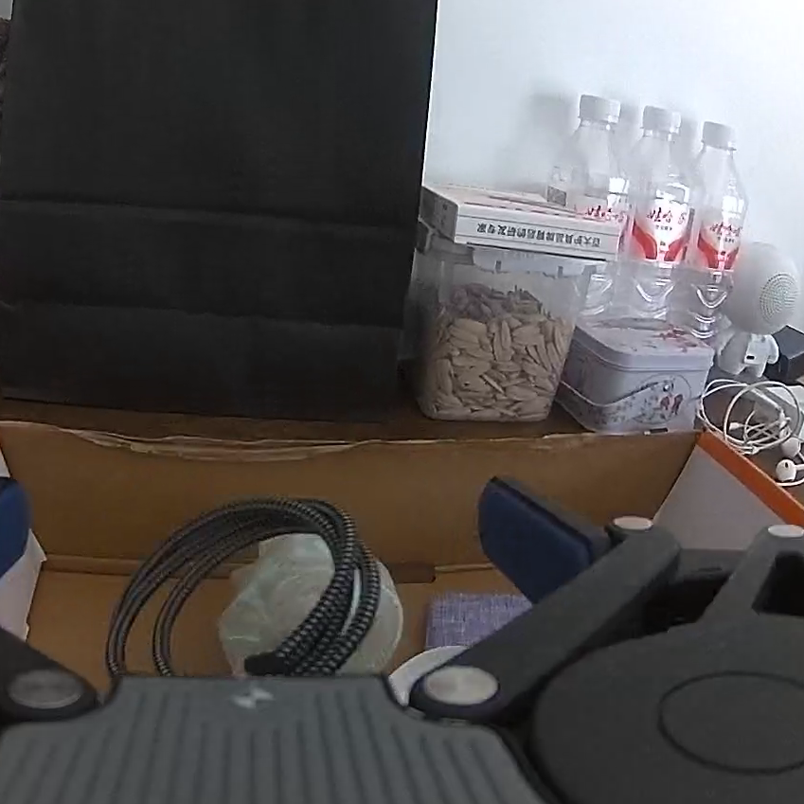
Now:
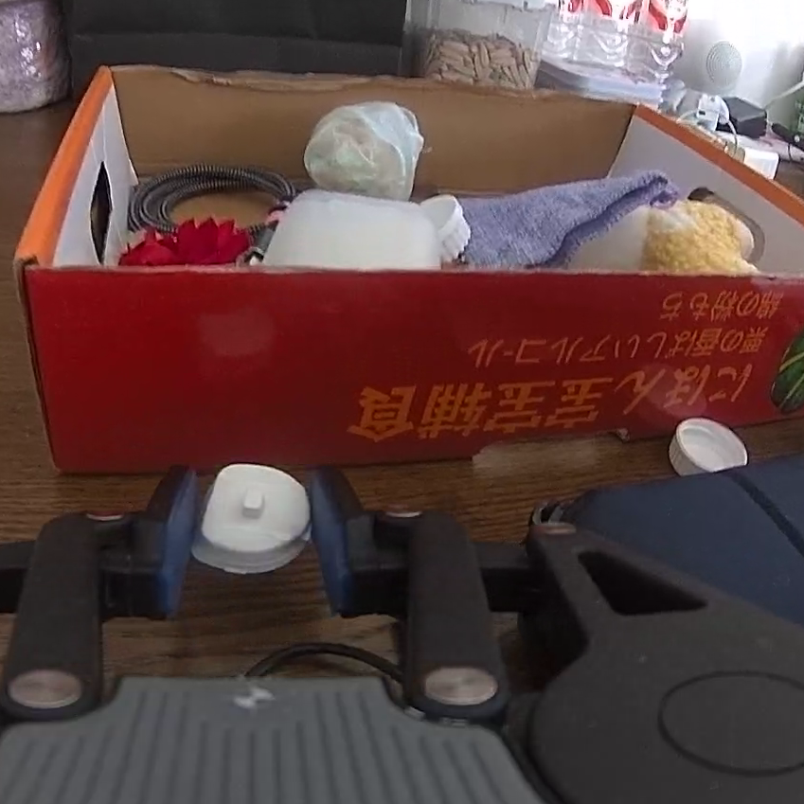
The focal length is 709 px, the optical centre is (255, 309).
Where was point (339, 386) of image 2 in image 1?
out of view
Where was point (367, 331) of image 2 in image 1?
out of view
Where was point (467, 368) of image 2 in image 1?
out of view
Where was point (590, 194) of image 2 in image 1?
hidden
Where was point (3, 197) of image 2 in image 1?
out of view
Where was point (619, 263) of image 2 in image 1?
hidden
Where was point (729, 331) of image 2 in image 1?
out of view
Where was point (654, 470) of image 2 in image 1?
out of view
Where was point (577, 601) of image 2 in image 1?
on the gripper
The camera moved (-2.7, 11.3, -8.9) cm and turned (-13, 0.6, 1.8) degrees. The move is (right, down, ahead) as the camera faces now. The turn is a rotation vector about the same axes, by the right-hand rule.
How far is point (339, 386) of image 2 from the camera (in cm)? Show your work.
Same point in image 1: out of view, so can't triangulate
Depth: about 18.8 cm
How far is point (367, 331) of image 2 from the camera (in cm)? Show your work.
Same point in image 1: out of view, so can't triangulate
Depth: about 17.7 cm
